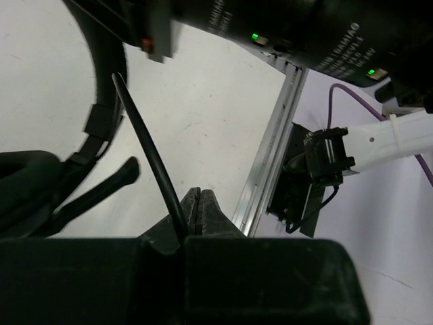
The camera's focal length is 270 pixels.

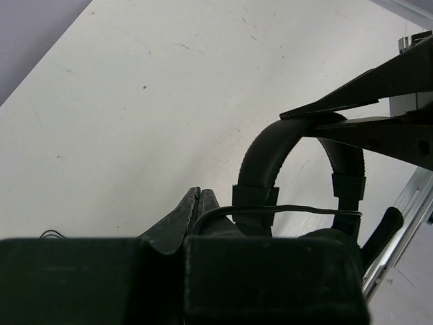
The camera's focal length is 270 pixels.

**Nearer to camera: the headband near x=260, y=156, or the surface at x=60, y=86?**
The headband near x=260, y=156.

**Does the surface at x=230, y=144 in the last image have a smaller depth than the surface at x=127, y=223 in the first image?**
Nope.

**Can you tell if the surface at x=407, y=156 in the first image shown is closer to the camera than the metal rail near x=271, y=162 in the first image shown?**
Yep.

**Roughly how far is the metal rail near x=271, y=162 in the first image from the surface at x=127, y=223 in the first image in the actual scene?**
28.6 cm.

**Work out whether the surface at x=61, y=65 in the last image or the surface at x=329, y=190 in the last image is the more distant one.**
The surface at x=61, y=65 in the last image.

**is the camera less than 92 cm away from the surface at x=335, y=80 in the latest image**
Yep.

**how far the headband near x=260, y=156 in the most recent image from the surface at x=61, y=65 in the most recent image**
52.3 cm.

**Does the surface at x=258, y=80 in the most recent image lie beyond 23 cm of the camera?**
Yep.

